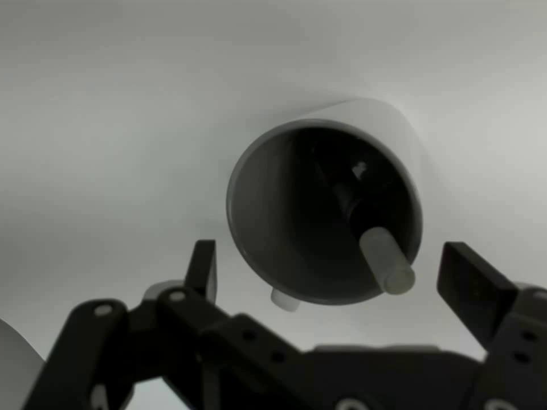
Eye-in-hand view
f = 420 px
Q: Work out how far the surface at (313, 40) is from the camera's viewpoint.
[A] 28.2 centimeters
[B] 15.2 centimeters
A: [A]
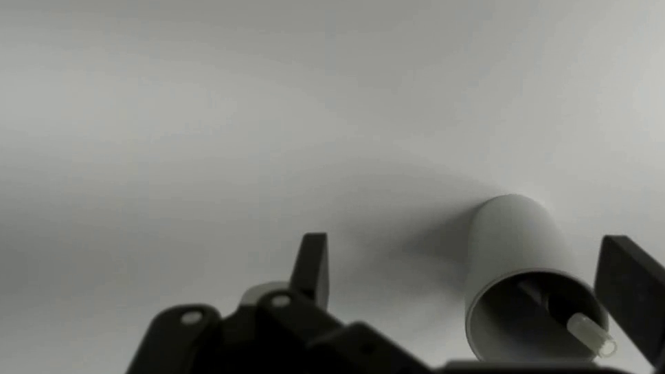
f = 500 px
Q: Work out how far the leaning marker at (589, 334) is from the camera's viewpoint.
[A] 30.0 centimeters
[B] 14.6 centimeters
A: [A]
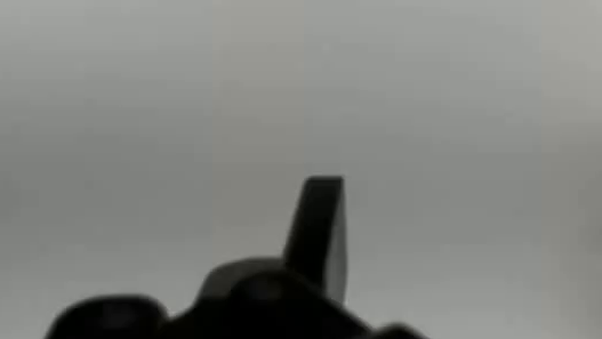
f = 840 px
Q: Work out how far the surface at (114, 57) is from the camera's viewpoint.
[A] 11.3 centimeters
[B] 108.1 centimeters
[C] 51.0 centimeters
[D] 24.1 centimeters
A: [C]
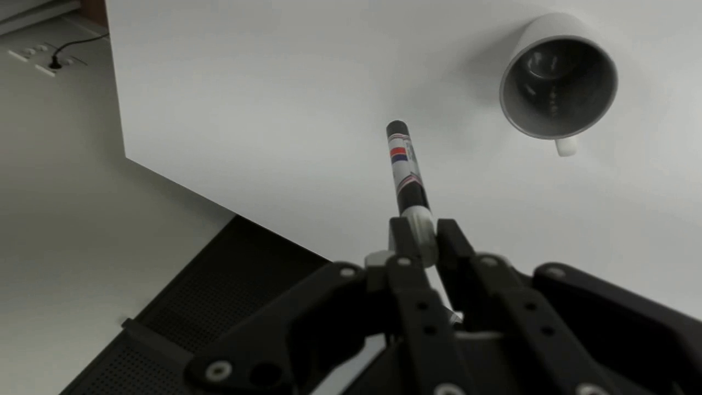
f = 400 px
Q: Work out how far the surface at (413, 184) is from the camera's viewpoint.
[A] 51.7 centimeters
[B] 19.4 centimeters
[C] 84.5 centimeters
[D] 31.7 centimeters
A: [B]
